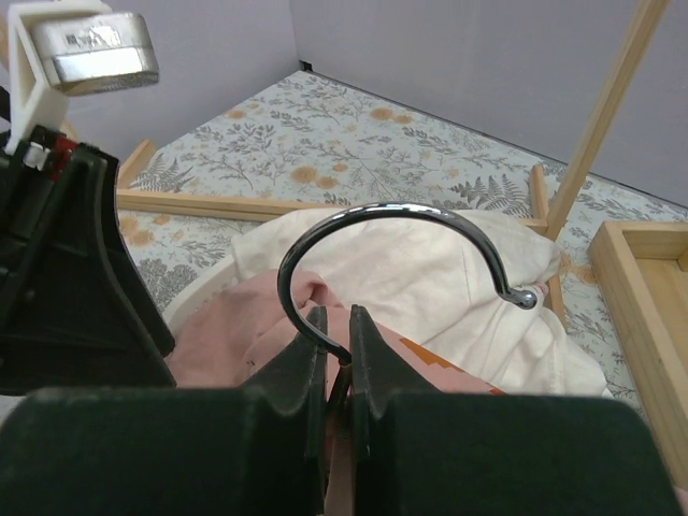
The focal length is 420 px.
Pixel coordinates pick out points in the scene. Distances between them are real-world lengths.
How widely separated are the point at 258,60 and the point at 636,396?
31.53 inches

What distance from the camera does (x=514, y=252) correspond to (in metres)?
0.374

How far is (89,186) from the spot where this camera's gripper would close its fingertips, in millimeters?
109

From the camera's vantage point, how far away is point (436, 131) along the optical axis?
0.684 meters

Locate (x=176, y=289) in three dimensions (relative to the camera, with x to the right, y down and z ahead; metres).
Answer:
(-0.199, 0.032, 0.500)

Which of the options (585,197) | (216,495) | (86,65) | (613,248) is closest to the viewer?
(216,495)

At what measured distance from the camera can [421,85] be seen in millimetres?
725

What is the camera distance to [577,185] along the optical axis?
42.2 centimetres

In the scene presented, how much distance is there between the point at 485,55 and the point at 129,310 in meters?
0.627

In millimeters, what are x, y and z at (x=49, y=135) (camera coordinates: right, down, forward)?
(-117, -50, 165)

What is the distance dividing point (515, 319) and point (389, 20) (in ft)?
1.895

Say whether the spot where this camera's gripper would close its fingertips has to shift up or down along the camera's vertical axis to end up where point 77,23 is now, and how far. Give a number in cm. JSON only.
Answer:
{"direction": "up", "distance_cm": 11.0}

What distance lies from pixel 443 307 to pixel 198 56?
64.3 centimetres

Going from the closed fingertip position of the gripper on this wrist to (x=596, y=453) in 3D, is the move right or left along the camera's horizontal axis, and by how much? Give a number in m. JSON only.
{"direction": "right", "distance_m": 0.020}

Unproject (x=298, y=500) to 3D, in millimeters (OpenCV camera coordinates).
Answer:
(-7, 35, 61)

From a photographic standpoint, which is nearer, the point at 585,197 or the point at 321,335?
the point at 321,335

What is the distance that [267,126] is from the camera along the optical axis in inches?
28.34

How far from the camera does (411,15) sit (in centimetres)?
66.3

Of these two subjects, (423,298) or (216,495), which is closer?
(216,495)

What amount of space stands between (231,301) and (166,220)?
323 millimetres

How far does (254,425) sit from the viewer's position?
3.7 centimetres

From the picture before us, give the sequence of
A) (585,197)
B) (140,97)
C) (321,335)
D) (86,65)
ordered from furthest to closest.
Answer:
(140,97)
(585,197)
(86,65)
(321,335)

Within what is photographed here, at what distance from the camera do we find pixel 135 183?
638 millimetres

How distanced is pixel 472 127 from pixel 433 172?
15.8 cm

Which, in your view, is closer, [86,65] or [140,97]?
[86,65]

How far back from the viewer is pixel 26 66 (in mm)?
155

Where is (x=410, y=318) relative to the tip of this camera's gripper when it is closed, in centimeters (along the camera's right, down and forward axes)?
(5.2, 2.4, 17.8)
